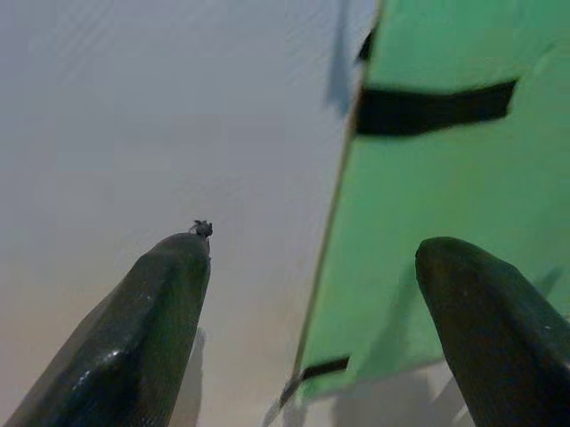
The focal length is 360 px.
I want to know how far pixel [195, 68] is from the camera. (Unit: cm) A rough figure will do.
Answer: Approximately 11 cm
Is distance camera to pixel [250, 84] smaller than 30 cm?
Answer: Yes
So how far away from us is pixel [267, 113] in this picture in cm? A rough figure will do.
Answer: Approximately 12 cm
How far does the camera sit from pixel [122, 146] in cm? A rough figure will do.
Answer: Approximately 11 cm
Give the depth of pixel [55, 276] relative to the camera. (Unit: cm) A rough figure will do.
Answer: Approximately 13 cm
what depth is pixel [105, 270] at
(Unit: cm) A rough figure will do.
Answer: Approximately 13 cm
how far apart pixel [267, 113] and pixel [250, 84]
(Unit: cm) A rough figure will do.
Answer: Approximately 1 cm
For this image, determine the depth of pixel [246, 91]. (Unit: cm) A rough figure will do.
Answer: Approximately 12 cm
